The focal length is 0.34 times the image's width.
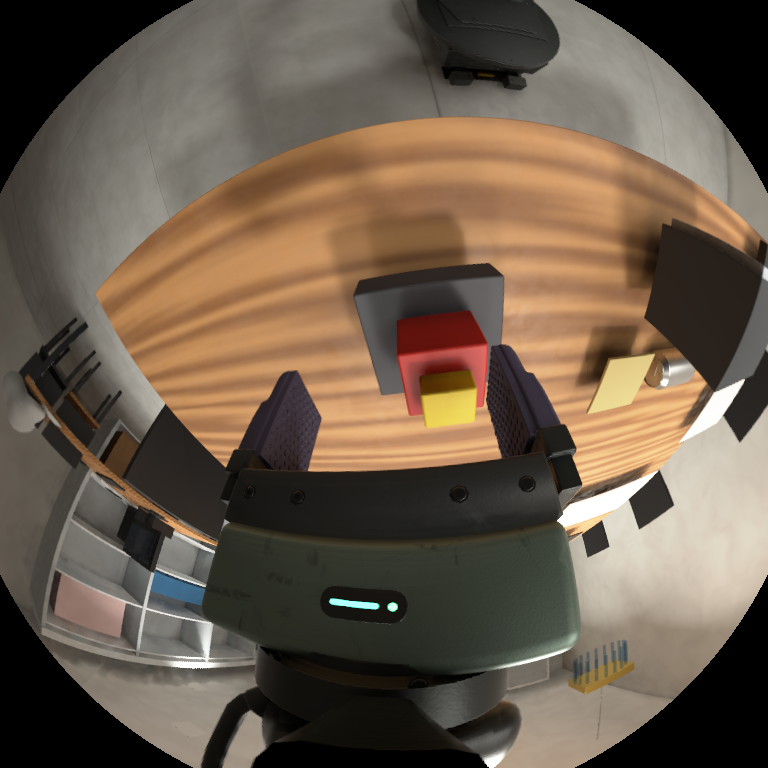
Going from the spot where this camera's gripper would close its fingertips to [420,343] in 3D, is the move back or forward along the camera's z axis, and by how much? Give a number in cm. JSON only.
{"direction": "forward", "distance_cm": 3.6}

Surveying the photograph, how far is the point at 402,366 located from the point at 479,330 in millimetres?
59

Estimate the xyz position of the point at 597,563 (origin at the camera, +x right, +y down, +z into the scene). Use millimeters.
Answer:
(3033, 2550, 2120)

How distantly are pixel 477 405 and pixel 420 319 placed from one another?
0.079 m

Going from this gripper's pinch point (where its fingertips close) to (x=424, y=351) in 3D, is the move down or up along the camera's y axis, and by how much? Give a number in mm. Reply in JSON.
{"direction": "up", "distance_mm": 22}

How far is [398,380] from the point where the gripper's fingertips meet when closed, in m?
0.116

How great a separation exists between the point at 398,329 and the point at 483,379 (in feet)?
0.233

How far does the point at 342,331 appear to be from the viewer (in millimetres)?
302

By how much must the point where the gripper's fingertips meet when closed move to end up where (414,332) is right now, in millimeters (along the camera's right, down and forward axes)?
(15, -38, 47)

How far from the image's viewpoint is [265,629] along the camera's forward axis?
0.117ft

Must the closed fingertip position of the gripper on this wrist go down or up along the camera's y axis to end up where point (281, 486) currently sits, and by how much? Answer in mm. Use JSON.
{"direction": "down", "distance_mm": 29}

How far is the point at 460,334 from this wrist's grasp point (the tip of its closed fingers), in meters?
0.067

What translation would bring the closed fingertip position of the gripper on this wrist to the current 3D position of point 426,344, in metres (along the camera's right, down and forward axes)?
(0.021, -0.027, 0.033)

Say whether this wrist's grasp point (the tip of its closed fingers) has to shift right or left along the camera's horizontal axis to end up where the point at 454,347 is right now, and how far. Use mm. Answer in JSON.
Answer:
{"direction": "right", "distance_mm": 38}

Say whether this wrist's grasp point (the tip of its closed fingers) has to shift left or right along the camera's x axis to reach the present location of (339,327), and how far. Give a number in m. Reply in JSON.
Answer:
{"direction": "left", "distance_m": 0.059}

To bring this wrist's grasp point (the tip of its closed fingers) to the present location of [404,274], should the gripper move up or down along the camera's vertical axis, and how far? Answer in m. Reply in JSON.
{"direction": "up", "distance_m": 0.094}

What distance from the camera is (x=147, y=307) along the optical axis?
0.880 feet

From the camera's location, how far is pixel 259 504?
0.210ft

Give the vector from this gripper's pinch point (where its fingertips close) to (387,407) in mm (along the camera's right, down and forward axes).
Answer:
(-1, 34, 255)

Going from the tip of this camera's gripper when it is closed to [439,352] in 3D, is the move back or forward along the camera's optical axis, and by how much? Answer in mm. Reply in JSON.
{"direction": "forward", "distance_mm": 28}
